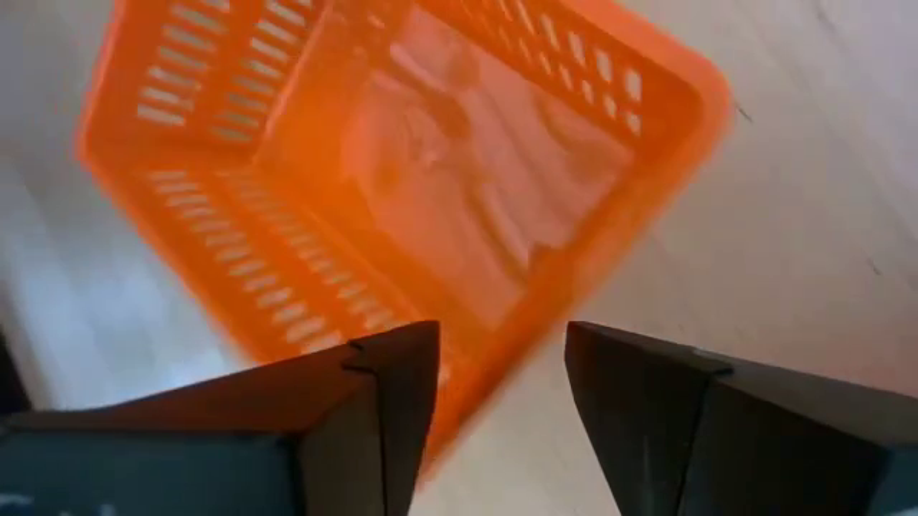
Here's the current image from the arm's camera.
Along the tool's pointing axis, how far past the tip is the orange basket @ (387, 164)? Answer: 6.5 cm
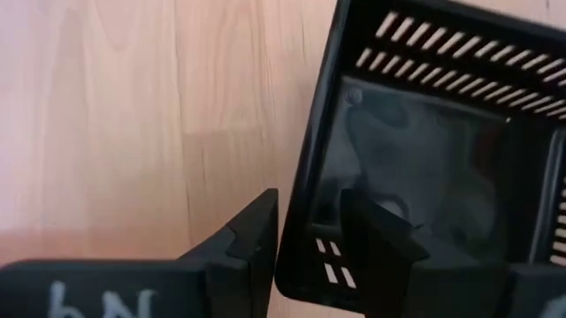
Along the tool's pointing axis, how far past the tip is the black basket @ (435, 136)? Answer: 5.0 cm
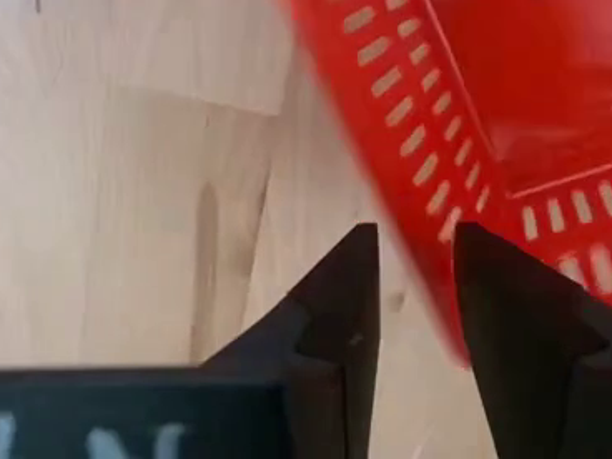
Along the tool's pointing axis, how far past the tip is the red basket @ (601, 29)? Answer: 5.3 cm
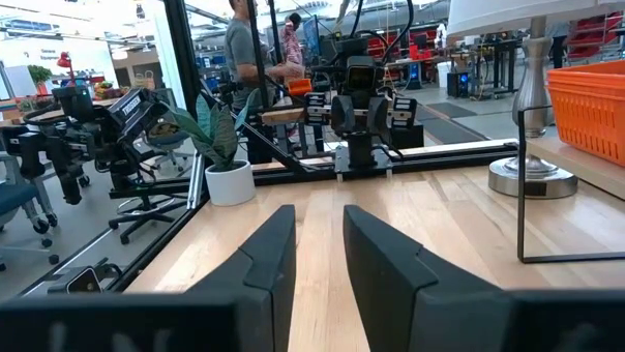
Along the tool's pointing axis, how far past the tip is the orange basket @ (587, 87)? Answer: 19.6 cm
